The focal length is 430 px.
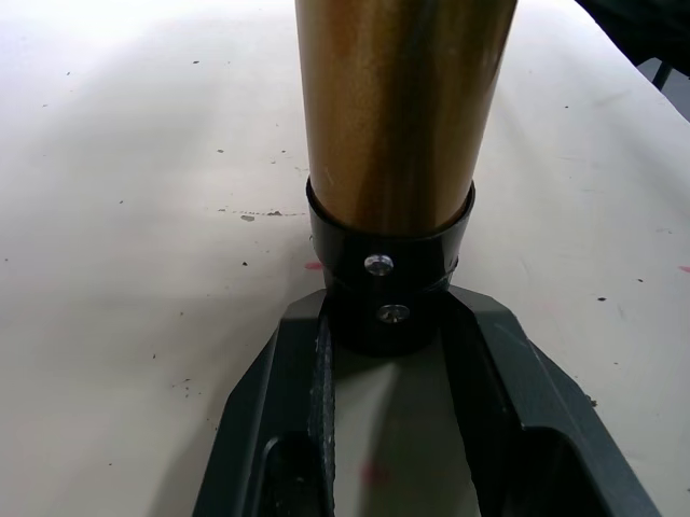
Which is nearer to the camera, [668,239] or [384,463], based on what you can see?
[384,463]

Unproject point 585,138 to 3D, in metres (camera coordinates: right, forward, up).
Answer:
(0.093, 0.162, 0.045)

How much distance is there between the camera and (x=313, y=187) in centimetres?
7.5

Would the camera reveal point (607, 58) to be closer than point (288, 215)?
No

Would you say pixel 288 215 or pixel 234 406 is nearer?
pixel 234 406

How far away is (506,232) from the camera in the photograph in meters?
0.13

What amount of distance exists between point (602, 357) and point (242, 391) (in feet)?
0.27

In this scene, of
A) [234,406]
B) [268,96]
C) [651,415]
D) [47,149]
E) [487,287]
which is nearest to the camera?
[234,406]

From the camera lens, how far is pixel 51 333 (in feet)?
0.34

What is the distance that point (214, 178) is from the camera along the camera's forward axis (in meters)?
0.14

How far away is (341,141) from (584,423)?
0.05m

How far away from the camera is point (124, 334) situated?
0.337 feet

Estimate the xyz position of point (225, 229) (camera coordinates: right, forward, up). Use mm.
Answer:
(-36, 127, 8)

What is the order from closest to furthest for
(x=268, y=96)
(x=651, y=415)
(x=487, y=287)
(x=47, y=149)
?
1. (x=651, y=415)
2. (x=487, y=287)
3. (x=47, y=149)
4. (x=268, y=96)

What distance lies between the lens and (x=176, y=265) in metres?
0.12

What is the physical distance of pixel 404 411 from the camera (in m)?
0.09

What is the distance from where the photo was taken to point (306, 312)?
3.24 inches

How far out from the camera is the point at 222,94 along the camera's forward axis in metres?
0.19

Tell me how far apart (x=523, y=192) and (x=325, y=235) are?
0.301 feet

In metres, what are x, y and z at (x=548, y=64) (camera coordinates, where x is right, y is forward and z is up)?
(0.100, 0.207, 0.094)

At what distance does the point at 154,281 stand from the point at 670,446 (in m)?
0.12

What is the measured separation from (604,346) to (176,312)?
0.345 ft

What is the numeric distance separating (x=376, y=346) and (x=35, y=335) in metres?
0.08
